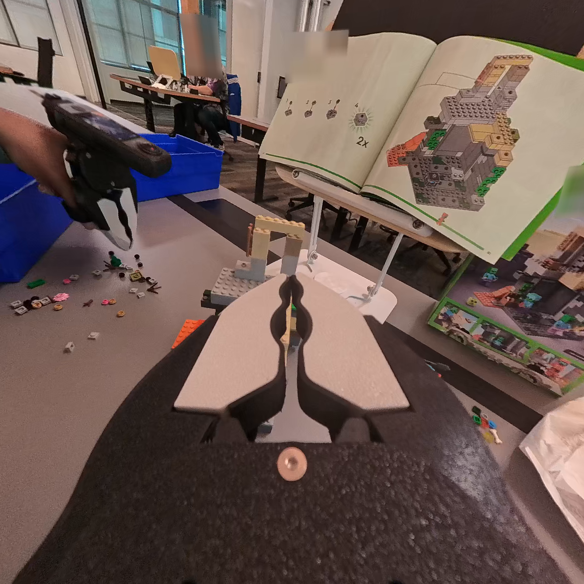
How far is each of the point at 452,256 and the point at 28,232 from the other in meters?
2.79

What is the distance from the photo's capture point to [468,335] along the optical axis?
0.38 meters

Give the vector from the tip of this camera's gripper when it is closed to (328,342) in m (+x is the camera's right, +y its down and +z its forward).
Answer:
(0.012, 0.026, -0.061)

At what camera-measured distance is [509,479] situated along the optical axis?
24.7 cm

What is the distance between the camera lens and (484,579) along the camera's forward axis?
37 mm

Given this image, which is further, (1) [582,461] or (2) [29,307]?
(2) [29,307]

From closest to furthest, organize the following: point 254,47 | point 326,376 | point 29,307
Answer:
point 326,376, point 29,307, point 254,47

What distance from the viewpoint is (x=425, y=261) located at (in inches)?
86.81

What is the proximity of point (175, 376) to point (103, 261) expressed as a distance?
1.409ft

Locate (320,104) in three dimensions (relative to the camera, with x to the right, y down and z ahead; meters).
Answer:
(0.040, -0.262, 0.343)

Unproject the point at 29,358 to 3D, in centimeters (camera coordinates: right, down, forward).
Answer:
(-27.5, 6.9, 25.6)

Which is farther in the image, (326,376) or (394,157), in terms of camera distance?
(394,157)

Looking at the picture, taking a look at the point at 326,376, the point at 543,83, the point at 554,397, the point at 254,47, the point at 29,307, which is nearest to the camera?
the point at 326,376

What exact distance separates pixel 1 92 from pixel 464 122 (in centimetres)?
172.7

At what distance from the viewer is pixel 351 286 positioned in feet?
1.50

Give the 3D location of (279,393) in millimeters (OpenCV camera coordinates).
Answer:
(-4, 31, 74)

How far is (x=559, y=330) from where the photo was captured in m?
0.32

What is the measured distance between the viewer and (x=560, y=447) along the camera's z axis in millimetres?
243

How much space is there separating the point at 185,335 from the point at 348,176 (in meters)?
0.29

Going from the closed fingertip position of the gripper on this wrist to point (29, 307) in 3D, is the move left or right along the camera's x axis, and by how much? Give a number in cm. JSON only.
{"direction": "left", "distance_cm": 32.5}

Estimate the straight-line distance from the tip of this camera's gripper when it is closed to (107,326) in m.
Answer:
0.28

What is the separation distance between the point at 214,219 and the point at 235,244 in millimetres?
124

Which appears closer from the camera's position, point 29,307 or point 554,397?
point 29,307

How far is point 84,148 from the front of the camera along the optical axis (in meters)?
0.28

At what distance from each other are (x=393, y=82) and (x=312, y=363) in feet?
1.21

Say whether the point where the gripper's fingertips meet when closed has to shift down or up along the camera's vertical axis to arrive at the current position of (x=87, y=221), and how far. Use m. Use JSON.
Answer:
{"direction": "up", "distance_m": 0.087}

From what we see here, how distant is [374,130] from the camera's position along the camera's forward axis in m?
0.31
